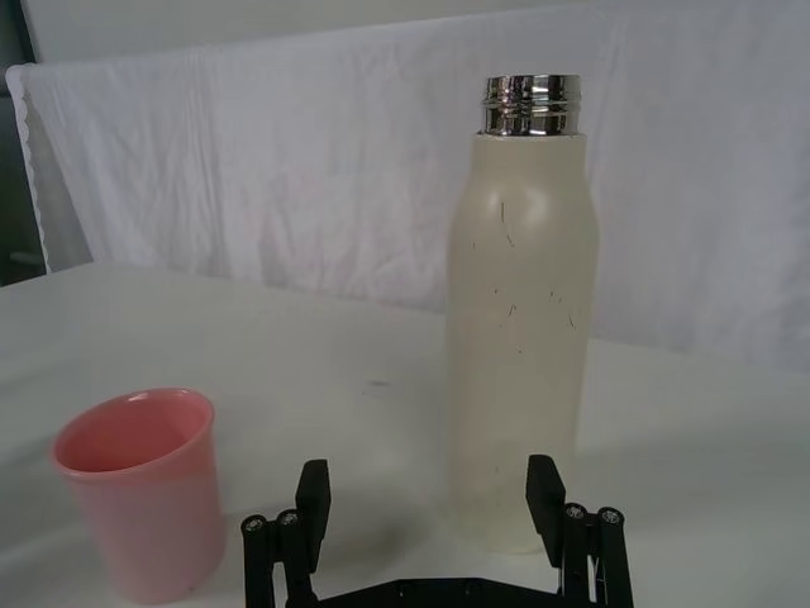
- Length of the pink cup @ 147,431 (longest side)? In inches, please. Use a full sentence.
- End to end, the pink cup @ 147,431 spans about 3.9 inches.
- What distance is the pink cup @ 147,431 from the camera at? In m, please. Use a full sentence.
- The range from the camera to the pink cup @ 147,431 is 0.255 meters.
